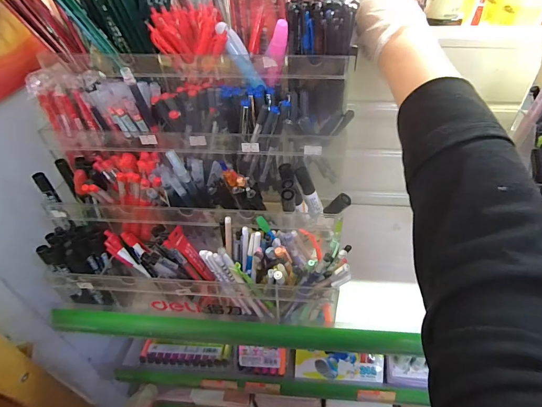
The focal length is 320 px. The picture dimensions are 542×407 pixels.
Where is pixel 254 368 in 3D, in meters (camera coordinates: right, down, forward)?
(-0.030, 0.316, 0.595)

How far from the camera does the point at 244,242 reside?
1.354 feet

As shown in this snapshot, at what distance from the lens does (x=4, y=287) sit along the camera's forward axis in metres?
0.462

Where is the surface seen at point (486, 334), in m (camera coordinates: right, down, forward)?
(0.141, 0.085, 0.196)

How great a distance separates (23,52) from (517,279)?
629mm

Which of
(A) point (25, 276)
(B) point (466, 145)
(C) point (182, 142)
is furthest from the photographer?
(A) point (25, 276)

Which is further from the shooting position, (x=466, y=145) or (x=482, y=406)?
(x=466, y=145)

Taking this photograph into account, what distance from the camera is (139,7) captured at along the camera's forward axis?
400 mm

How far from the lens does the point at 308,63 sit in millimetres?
391

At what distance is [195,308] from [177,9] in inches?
15.69

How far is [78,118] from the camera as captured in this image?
421 millimetres

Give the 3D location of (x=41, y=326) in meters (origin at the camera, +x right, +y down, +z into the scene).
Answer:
(-0.365, 0.199, 0.524)

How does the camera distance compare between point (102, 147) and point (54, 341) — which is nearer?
point (102, 147)

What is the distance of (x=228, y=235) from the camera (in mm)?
415

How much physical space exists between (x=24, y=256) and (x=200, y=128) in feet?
1.060

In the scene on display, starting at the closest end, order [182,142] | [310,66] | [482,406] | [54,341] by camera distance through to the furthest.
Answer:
[482,406], [310,66], [182,142], [54,341]

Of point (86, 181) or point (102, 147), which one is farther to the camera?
point (102, 147)

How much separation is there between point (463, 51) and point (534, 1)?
0.299 meters

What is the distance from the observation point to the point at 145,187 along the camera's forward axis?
0.394 meters

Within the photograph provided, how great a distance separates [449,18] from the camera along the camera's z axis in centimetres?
54.5

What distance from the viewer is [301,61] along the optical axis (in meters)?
0.393

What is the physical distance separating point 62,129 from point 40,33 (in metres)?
0.124

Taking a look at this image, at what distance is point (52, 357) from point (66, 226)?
9.65 inches
